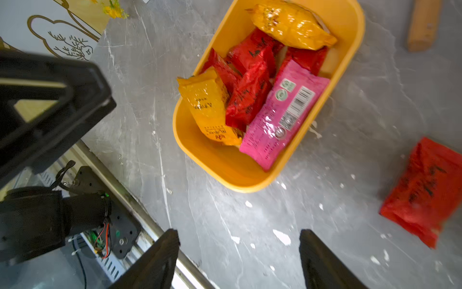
(1) For the pink sachet at (296,92) to end up at the red sachet at (424,200), does it shift right or left?
Solution: right
(2) In the image, going from the pink sachet at (296,92) to the red sachet at (424,200), is the direction up or down?
Solution: down
